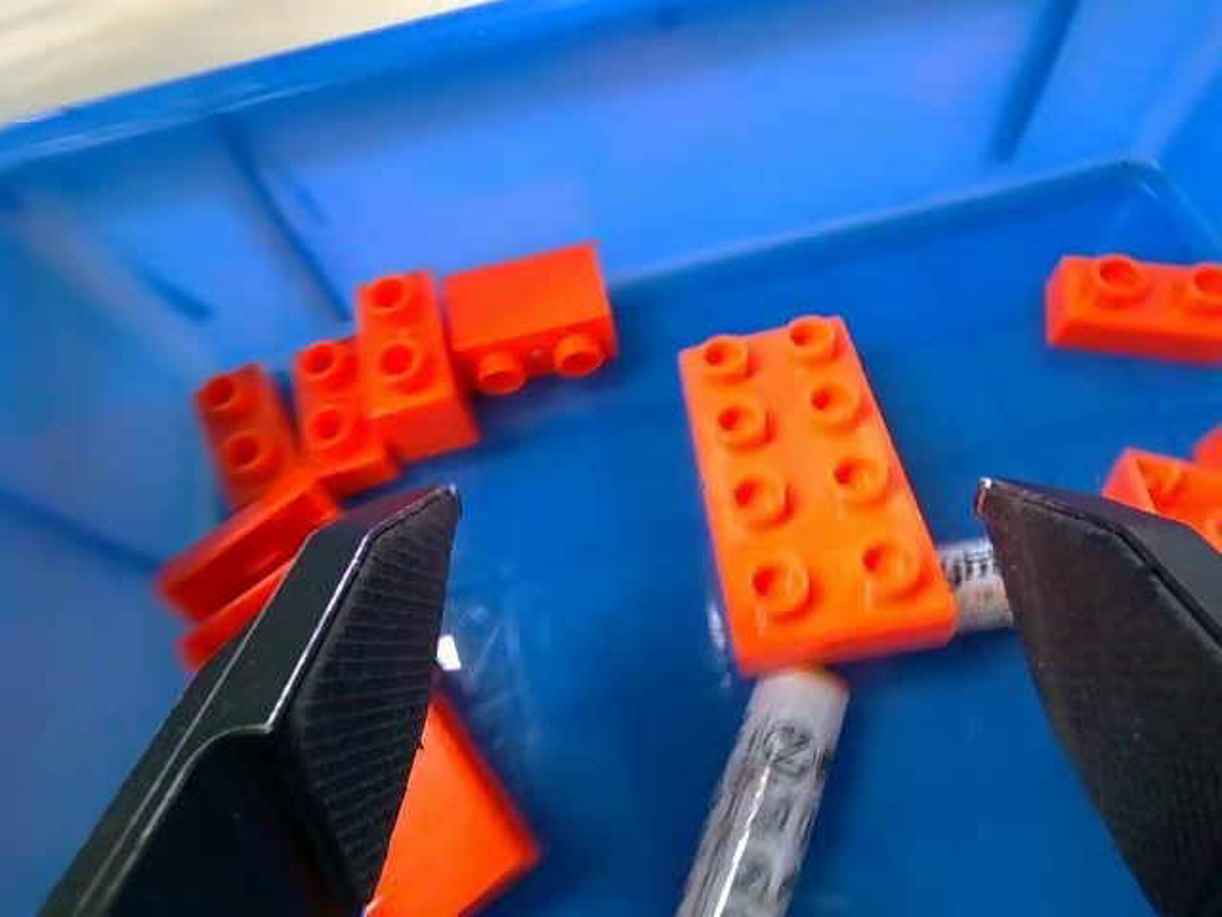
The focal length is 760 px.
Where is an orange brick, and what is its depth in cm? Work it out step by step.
Position in the image: (812, 490)
Edge pixels: (707, 516), (903, 472)
Apparent size = √((903 - 707)² + (516 - 472)²) = 201 px
Real size ≈ 3.4 cm
Distance = focal length × real size / apparent size = 760 × 3.4 / 201 = 12.9 cm
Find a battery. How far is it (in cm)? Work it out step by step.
Position in the image: (774, 799)
Edge pixels: (718, 784), (817, 815)
Apparent size = √((817 - 718)² + (815 - 784)²) = 104 px
Real size ≈ 1.5 cm
Distance = focal length × real size / apparent size = 760 × 1.5 / 104 = 11.0 cm
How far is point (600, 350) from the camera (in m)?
0.160
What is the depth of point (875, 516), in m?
0.125
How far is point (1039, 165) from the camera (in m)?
0.175
